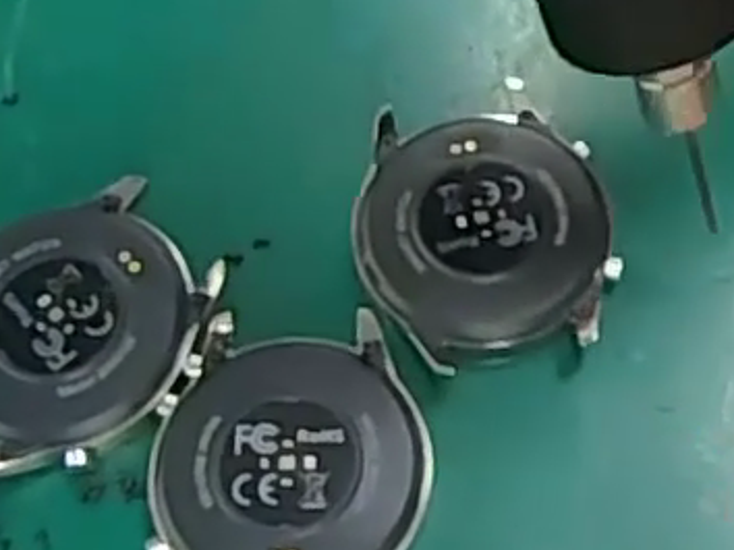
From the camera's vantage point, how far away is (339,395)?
0.706 ft

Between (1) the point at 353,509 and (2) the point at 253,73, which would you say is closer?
(1) the point at 353,509

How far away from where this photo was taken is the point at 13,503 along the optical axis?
0.223 meters

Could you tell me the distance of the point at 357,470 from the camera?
0.209 m

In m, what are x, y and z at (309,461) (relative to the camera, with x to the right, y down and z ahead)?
(-0.009, 0.030, 0.211)

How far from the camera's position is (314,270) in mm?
235

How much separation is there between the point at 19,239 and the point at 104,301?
2.1 centimetres

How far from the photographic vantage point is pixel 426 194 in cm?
23.0

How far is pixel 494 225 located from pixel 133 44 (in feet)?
0.292

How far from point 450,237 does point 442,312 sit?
0.014 metres

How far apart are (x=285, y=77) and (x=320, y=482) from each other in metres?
0.090

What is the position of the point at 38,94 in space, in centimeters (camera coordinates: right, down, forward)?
(-6.5, -3.6, 25.9)

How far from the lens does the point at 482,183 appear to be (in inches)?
9.06

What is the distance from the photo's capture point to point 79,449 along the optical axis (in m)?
0.220

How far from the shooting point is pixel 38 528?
0.221m

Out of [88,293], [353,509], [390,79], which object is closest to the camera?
[353,509]

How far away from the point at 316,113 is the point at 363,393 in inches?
2.56

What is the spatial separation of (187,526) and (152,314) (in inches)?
1.50

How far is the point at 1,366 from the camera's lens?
22.3 cm

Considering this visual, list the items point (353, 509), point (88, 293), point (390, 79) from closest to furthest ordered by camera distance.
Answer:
point (353, 509) < point (88, 293) < point (390, 79)

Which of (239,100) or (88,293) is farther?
(239,100)

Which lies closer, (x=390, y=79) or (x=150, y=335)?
(x=150, y=335)

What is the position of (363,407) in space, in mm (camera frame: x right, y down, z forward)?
(0, 22, 214)
